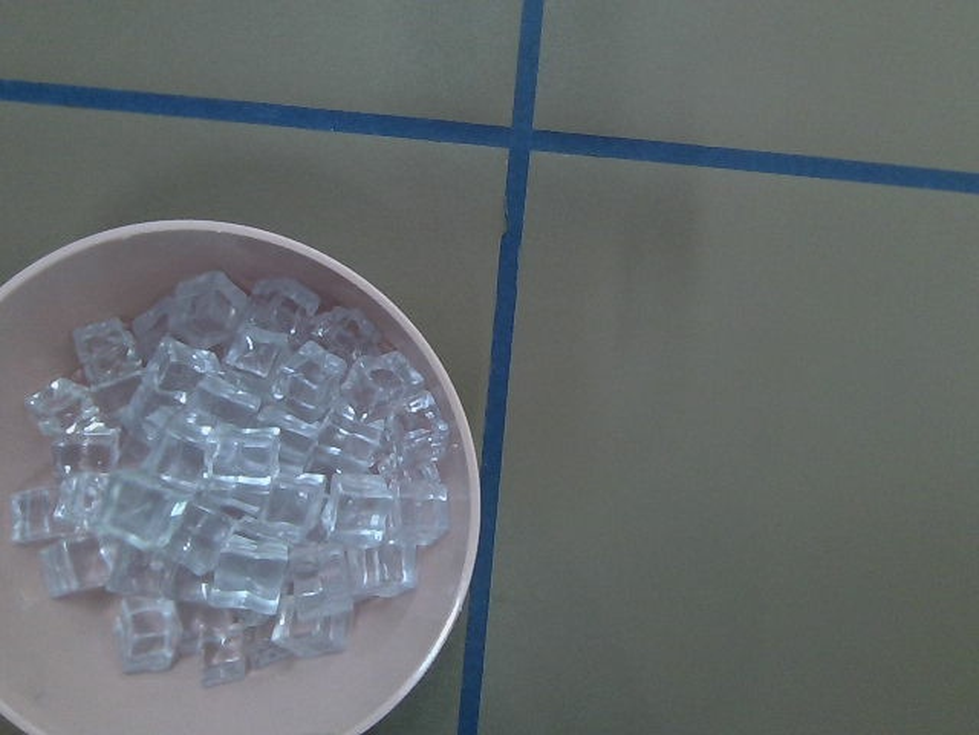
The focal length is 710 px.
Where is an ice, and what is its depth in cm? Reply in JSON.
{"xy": [147, 623], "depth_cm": 29.9}
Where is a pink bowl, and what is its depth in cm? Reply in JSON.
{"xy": [66, 685], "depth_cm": 27.4}
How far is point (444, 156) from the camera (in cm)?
34.0
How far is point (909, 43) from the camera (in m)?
0.343
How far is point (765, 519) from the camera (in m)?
0.355
